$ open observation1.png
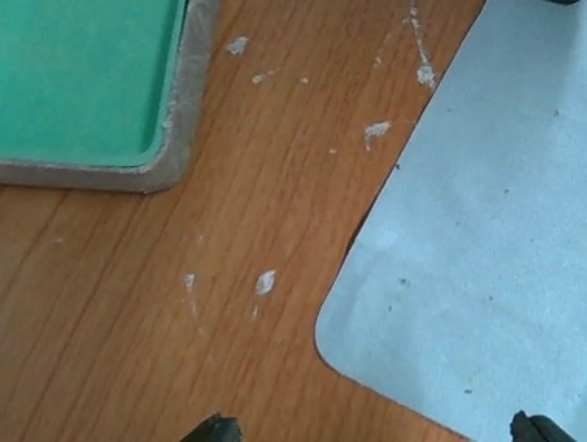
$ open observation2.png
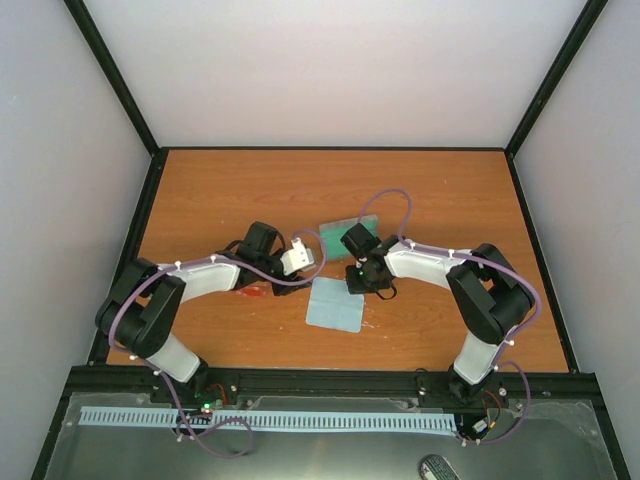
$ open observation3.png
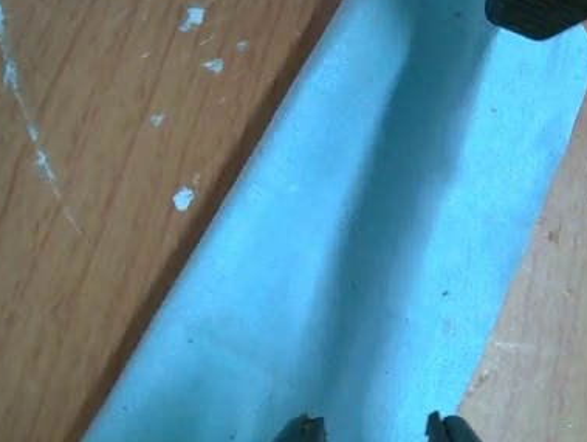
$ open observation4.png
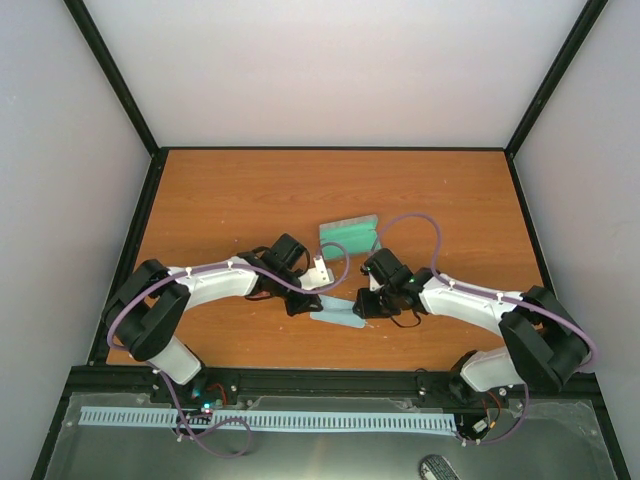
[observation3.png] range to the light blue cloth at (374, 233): 13.4 cm
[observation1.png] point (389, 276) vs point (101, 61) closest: Point (389, 276)
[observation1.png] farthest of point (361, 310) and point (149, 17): Point (149, 17)
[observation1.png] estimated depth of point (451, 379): 13.3 cm
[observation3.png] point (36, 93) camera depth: 13.2 cm
